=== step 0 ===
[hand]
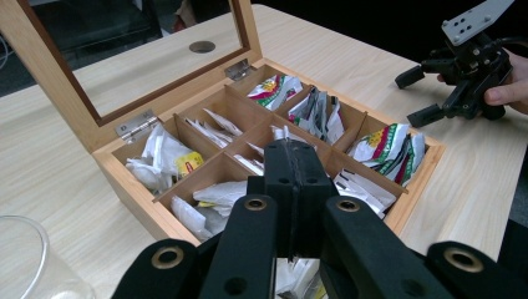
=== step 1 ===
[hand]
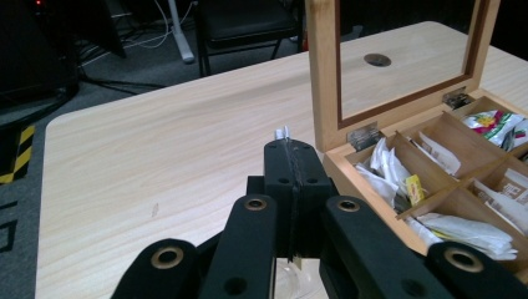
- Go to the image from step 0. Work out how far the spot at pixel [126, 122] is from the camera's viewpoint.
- 24.6 cm
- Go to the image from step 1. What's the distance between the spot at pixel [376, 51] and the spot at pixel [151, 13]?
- 221.2 cm
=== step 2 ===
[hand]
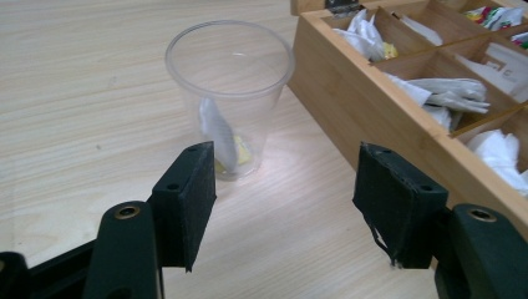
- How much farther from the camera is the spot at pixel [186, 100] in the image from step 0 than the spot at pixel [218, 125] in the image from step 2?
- 12.9 cm
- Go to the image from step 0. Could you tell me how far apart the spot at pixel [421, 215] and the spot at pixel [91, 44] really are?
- 35.5 cm
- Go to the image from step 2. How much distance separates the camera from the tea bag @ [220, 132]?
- 15.8 cm
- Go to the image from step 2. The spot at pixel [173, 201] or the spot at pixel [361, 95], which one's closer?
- The spot at pixel [173, 201]
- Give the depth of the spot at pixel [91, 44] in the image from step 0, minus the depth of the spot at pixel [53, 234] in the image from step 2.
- 5.2 cm
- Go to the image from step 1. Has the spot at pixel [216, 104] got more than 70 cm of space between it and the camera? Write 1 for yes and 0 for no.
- 0
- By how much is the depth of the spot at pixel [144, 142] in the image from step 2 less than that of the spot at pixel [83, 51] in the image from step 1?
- 159.1 cm
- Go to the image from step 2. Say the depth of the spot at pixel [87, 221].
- 17.6 cm
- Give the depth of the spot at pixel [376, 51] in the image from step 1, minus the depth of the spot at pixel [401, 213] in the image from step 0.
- 4.8 cm
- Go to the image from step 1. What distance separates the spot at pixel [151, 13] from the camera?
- 201.8 cm
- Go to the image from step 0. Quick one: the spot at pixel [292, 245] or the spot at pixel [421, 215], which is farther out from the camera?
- The spot at pixel [421, 215]
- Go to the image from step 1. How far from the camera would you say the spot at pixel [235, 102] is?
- 41.8 cm
